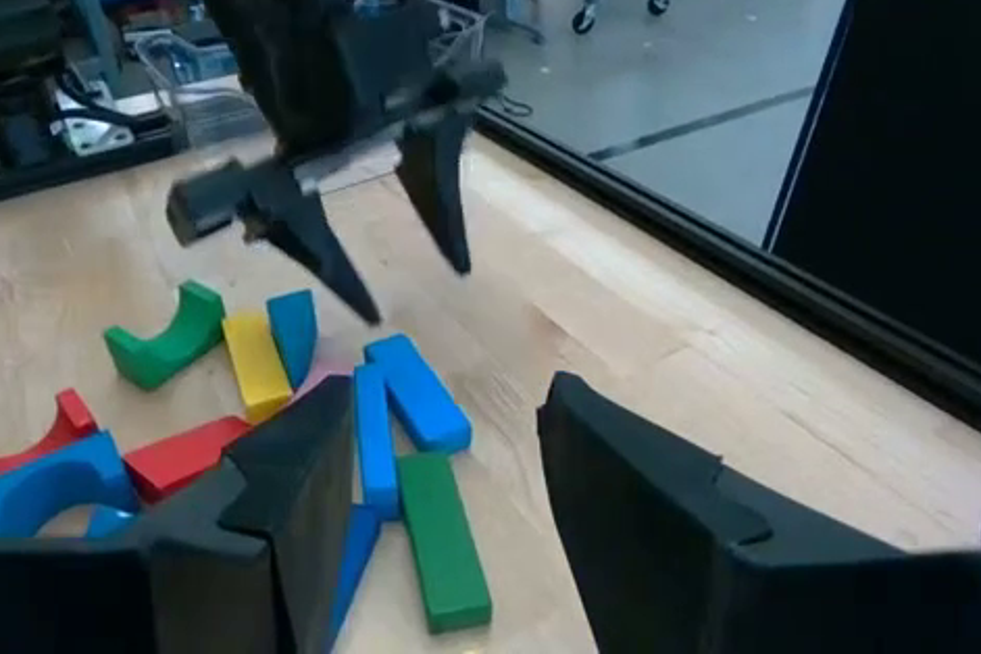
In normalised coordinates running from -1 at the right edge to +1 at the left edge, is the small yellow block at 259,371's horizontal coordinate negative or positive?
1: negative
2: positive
2: positive

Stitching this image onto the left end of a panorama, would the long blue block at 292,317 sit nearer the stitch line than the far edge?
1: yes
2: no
2: no

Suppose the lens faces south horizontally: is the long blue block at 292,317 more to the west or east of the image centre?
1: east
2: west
1: east

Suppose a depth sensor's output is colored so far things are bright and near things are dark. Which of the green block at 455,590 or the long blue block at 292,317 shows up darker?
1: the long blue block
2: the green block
2: the green block

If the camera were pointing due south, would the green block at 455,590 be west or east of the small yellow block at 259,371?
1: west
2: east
1: west

